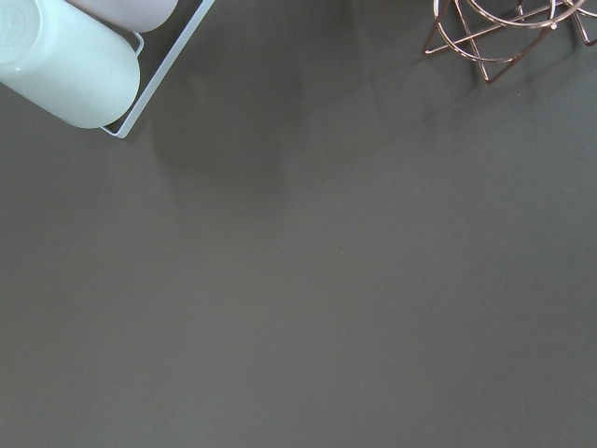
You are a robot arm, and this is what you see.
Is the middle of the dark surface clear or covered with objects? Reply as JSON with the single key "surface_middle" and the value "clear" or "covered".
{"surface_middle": "clear"}
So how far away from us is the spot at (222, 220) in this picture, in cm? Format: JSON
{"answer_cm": 39.6}
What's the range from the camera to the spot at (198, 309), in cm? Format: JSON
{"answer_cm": 39.8}
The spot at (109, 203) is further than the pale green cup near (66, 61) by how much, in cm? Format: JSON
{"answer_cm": 15.3}
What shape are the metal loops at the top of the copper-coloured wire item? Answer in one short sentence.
The loops are round, like rings.
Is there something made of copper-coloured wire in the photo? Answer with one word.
Yes
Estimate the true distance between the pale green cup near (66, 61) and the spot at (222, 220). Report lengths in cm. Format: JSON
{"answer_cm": 18.3}
